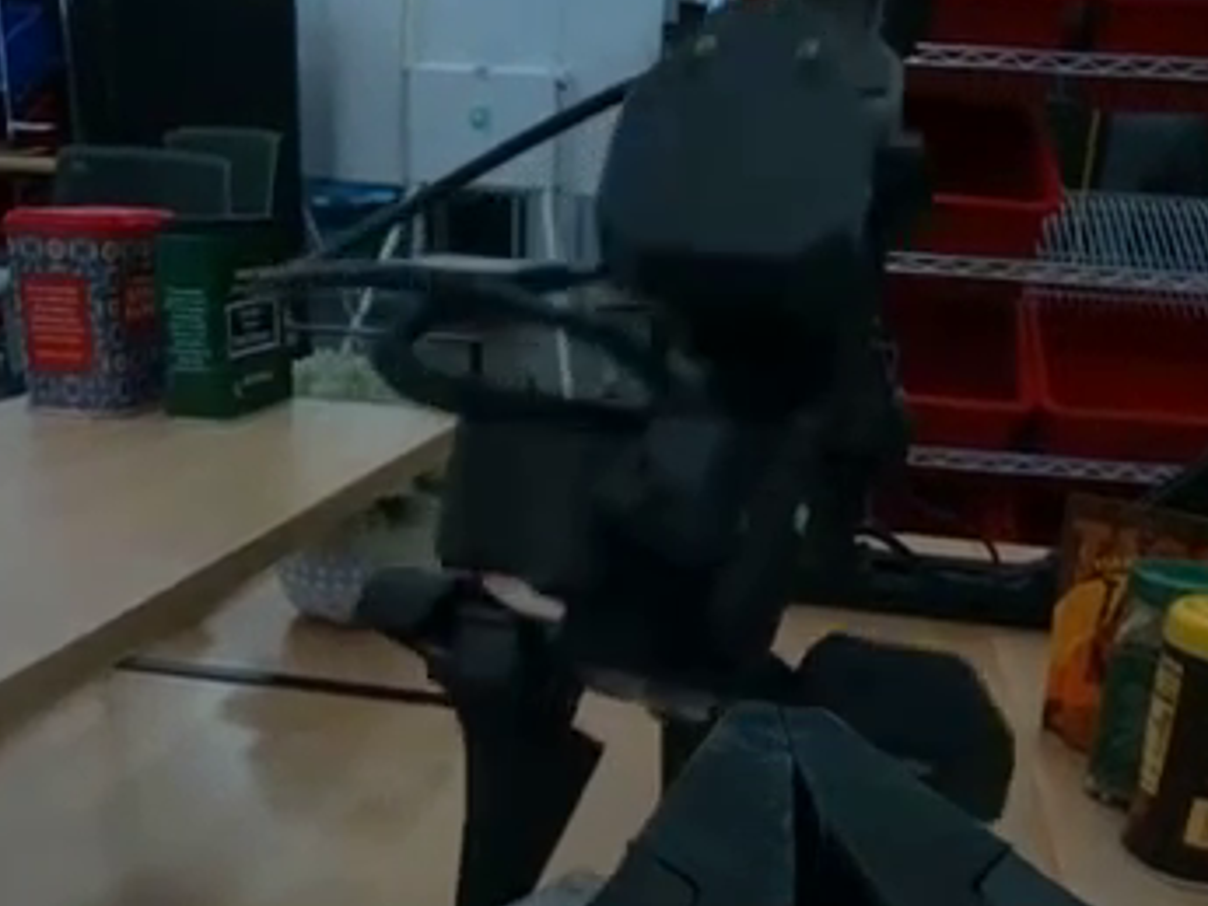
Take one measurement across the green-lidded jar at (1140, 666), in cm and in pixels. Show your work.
Physical span ≈ 10.9 cm
Endpoints: (1086, 773), (1192, 564)
Span in the image = √((1192 - 1086)² + (773 - 564)²) = 234 px
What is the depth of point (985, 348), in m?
2.021
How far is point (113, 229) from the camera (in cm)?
44.8
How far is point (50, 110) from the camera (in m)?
3.717
